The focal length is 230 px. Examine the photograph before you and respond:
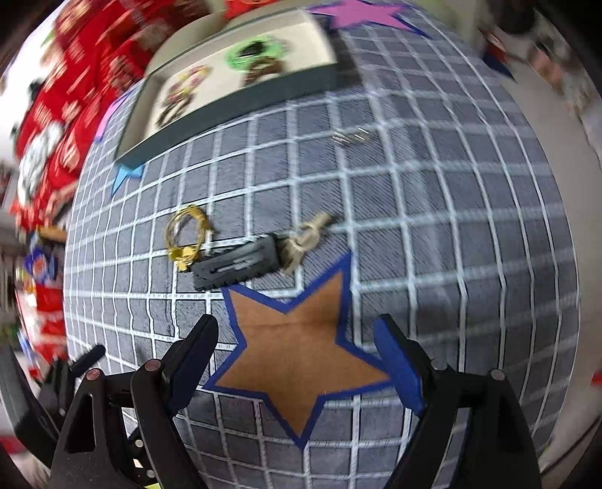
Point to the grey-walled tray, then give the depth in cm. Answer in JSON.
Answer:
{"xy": [240, 103], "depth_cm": 18.6}

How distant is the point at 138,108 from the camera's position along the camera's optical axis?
0.247 meters

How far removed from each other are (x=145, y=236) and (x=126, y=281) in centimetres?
5.9

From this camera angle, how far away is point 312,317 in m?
0.157

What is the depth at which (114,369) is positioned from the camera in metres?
0.211

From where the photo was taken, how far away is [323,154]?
174 millimetres

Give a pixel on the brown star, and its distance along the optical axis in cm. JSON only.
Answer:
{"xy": [301, 350], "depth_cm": 15.6}

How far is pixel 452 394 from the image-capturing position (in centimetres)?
5.4

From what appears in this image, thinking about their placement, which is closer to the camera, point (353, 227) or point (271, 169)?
point (353, 227)

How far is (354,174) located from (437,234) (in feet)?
0.250

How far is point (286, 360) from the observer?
15.7 cm

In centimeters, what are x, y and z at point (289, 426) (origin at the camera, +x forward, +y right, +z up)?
(14.8, -0.5, -13.5)

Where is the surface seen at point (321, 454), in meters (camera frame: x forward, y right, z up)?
(0.137, 0.021, -0.162)

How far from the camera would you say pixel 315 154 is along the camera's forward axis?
0.175 m

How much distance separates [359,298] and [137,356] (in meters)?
0.242

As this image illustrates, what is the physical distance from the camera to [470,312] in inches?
4.98

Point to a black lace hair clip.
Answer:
[236, 265]

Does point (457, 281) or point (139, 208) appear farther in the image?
point (139, 208)

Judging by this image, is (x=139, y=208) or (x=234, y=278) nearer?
(x=234, y=278)

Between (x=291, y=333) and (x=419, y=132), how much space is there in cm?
19.2

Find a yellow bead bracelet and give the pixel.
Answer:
(186,234)
